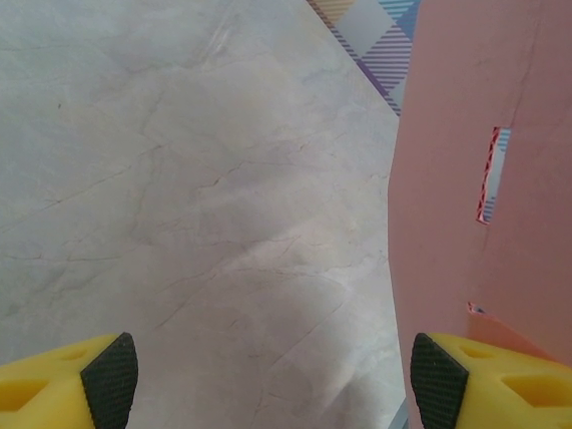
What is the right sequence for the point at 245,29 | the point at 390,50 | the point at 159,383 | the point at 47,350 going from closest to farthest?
the point at 47,350, the point at 159,383, the point at 245,29, the point at 390,50

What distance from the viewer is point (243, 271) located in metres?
0.298

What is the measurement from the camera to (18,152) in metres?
0.236

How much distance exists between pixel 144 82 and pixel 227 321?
0.219 meters

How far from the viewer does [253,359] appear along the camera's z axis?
0.264 m

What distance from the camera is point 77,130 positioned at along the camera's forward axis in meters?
0.271

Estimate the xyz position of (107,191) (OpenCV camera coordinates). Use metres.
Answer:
(-0.121, -0.015, 0.261)

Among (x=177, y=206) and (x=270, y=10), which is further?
(x=270, y=10)

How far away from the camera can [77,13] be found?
332 millimetres

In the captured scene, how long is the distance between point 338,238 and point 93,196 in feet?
0.746

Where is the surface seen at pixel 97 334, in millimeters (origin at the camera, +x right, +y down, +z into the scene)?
(-104, 66, 213)

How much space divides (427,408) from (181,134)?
0.295m

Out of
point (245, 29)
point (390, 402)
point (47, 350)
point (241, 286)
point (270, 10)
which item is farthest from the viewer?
point (270, 10)

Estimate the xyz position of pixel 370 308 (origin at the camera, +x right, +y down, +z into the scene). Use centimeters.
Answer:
(7.7, 8.6, 36.5)

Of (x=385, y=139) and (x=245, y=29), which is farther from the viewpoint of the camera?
(x=385, y=139)

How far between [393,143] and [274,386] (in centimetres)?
43.5

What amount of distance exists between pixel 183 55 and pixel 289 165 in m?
0.156

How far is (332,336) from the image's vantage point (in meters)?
0.319

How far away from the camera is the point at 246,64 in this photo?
1.512 ft

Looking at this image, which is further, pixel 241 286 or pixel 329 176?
pixel 329 176

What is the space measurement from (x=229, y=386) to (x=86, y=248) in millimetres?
122

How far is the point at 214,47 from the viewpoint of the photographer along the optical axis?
437 mm

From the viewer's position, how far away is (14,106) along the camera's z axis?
0.250m
